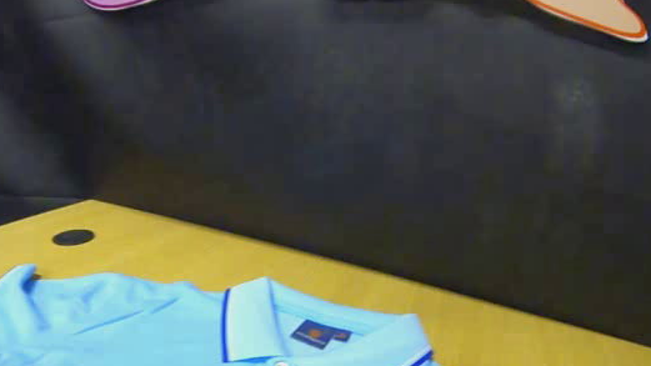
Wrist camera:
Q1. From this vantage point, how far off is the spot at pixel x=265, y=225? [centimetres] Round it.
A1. About 46 cm.

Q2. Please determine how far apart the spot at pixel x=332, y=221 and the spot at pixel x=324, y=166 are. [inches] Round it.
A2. ~3 in

